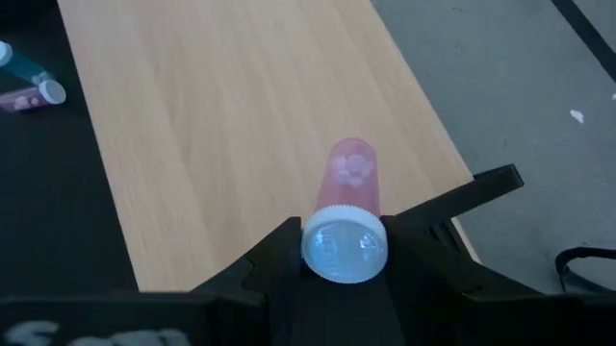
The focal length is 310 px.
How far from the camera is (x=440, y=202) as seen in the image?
0.462 ft

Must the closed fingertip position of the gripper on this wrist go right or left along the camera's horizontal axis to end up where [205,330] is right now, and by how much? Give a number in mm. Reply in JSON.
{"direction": "left", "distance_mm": 22}

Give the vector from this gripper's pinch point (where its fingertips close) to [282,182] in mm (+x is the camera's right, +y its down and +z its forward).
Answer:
(-26, -14, 74)

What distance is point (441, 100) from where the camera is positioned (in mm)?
1223

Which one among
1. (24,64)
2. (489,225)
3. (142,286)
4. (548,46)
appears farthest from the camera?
(548,46)

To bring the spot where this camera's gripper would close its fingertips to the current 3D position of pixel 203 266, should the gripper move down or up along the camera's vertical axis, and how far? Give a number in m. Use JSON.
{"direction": "down", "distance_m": 0.034}

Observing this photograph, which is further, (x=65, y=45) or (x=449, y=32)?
(x=449, y=32)

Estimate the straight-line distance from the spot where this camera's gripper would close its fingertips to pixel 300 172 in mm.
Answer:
79

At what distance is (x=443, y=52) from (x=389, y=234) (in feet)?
4.55

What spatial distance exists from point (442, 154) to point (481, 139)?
115.7 cm

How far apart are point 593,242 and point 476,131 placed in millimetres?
538

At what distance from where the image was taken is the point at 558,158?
1134 millimetres

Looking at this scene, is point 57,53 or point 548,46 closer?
point 57,53

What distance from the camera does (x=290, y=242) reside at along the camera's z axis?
8.1cm

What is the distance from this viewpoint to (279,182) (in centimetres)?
18.3

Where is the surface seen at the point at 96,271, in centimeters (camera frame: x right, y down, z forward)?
(-22.7, 10.3, 32.8)

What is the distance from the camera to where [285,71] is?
199 millimetres

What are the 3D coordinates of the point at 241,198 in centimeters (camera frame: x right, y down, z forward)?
(-4.0, 1.4, 18.3)

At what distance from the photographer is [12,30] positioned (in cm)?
40.2

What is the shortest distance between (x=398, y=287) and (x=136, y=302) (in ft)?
0.23

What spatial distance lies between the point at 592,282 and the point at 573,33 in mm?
958

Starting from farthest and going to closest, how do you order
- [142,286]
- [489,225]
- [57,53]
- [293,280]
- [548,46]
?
[548,46] → [489,225] → [57,53] → [142,286] → [293,280]

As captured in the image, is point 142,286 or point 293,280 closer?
point 293,280

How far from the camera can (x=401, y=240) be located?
8.4 centimetres

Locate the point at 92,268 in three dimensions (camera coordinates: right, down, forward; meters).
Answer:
(-0.232, 0.101, 0.330)

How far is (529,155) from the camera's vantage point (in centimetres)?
114.5

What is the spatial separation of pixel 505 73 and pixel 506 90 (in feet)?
0.25
